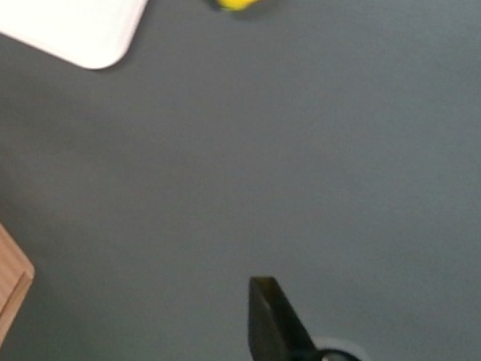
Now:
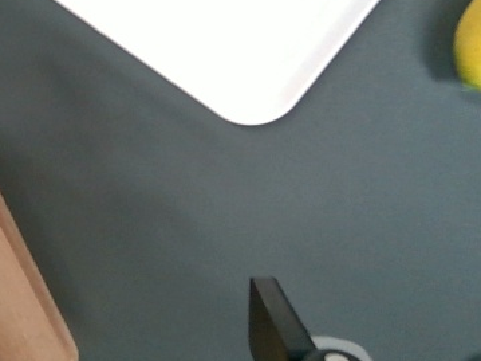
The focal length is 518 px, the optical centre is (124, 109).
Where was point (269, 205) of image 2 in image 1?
[133, 121]
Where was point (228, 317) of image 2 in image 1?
[129, 210]
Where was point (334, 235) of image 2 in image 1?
[182, 132]
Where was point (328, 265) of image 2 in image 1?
[184, 154]
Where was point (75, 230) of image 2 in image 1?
[9, 172]
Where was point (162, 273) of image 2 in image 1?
[76, 189]
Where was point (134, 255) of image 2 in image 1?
[54, 181]
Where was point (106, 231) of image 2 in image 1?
[30, 168]
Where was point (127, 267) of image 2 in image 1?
[52, 191]
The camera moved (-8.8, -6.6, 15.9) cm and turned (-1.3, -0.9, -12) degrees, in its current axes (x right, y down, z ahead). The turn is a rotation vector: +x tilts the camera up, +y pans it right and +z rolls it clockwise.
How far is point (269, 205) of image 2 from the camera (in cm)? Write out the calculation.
Match in image 1: (133, 121)
Lens distortion: small
Corrected for the turn = (133, 121) rotated by (1.3, 0.9, 12) degrees = (140, 112)
Parallax in x = 140 − 269 = -129 px
Pixels from centre = 140 − 124 = 16 px
Depth = (focal length × move right − pixels from centre × move ahead) ÷ parallax = (518 × (-8.8) − 16 × 15.9) ÷ (-129) = (-4558.4 − 254.4) ÷ (-129) = -4812.8 ÷ (-129) = 37.3 cm
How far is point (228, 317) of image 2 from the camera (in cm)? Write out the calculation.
Match in image 1: (129, 210)
Lens distortion: small
Corrected for the turn = (129, 210) rotated by (1.3, 0.9, 12) degrees = (117, 198)
Parallax in y = 198 − 317 = -119 px
Pixels from centre = 198 − 109 = 89 px
Depth = (focal length × move down − pixels from centre × move ahead) ÷ parallax = (518 × (-6.6) − 89 × 15.9) ÷ (-119) = (-3418.8 − 1415.1) ÷ (-119) = -4833.9 ÷ (-119) = 40.6 cm
